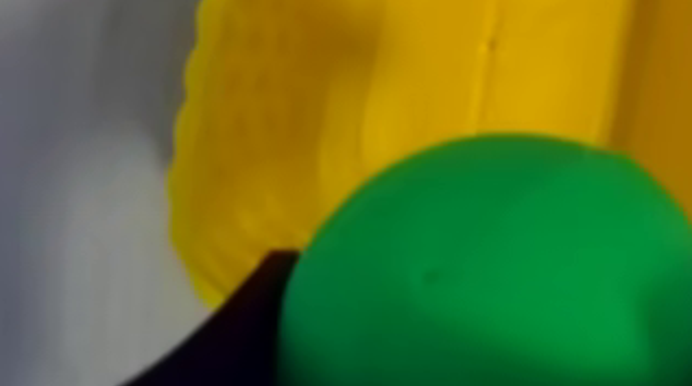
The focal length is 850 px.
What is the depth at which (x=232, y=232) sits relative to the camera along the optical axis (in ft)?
0.84

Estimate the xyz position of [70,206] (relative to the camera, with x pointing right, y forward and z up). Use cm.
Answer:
(-12.4, 36.6, -0.7)

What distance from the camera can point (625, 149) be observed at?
1.107 feet

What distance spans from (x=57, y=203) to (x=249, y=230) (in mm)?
140

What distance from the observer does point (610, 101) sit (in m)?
0.34

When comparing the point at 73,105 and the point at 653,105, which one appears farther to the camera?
the point at 73,105

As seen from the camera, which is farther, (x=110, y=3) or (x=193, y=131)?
(x=110, y=3)

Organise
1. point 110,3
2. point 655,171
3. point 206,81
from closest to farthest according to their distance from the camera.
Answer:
point 206,81 < point 655,171 < point 110,3

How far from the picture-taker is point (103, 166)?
363 millimetres

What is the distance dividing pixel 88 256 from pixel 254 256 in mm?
135

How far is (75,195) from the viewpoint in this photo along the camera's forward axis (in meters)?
0.36

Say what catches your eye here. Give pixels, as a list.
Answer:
- green pear [496,312]

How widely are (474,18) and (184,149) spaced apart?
15.2 centimetres

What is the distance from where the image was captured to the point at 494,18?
338 millimetres

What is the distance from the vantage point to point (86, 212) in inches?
14.41

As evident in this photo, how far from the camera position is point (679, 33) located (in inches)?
12.23

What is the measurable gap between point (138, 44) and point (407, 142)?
124 mm

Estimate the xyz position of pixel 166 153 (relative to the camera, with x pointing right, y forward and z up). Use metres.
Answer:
(-0.078, 0.361, 0.016)
